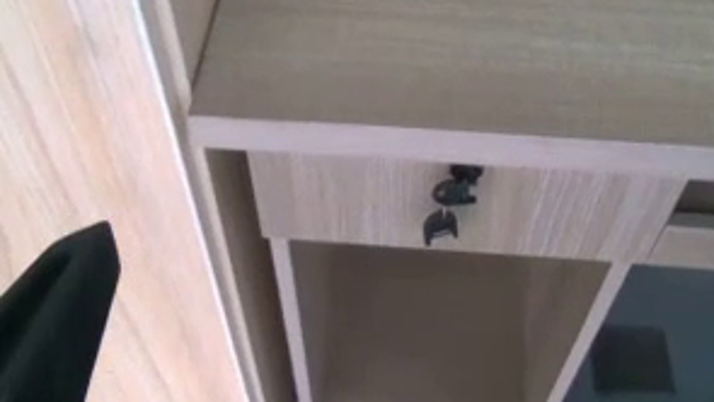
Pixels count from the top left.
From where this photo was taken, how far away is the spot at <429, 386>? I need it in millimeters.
about 1038 mm
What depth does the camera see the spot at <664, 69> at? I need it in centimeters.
about 52.8 cm
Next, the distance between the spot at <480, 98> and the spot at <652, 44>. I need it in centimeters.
about 12.9 cm
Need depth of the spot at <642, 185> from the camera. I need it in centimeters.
about 53.7 cm
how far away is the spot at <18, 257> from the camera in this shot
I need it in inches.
about 25.4 in
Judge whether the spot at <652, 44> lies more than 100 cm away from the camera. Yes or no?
no
